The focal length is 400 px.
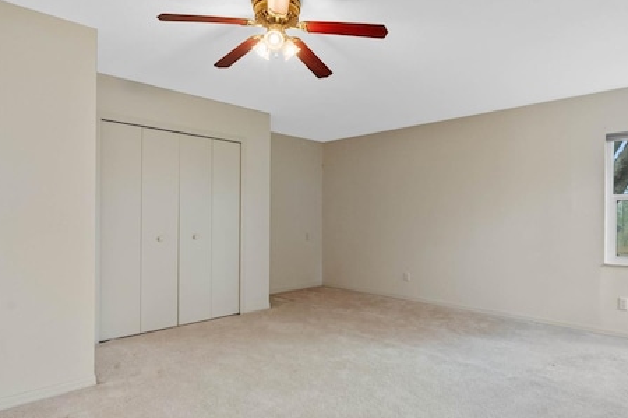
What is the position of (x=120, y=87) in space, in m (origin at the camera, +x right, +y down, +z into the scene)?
(-1.80, -1.13, 3.88)

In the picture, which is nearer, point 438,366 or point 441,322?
point 438,366

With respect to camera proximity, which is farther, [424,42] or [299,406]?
[424,42]

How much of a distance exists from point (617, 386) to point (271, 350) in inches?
102

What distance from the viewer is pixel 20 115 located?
259cm

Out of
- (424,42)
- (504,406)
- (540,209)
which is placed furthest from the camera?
(540,209)

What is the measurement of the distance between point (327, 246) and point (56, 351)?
4.49 meters

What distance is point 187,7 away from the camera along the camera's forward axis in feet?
8.36

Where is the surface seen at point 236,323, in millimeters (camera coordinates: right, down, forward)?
(-830, 1239, 4342)

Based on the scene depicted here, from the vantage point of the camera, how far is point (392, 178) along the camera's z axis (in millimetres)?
5845

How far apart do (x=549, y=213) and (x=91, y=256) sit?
4365 mm

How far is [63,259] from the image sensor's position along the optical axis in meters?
2.72

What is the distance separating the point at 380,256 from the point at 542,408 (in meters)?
3.62

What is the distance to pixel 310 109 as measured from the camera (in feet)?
15.8

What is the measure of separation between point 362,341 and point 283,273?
2640 mm

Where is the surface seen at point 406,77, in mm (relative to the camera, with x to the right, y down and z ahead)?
(836, -1170, 3649)

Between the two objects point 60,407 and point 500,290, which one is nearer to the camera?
point 60,407

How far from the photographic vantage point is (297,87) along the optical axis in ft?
13.2

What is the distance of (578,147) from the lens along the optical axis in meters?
4.12

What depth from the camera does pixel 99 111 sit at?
3751 millimetres

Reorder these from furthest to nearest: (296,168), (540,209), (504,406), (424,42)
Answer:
(296,168) > (540,209) > (424,42) > (504,406)

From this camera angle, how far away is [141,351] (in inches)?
136

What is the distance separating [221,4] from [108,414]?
2526 millimetres
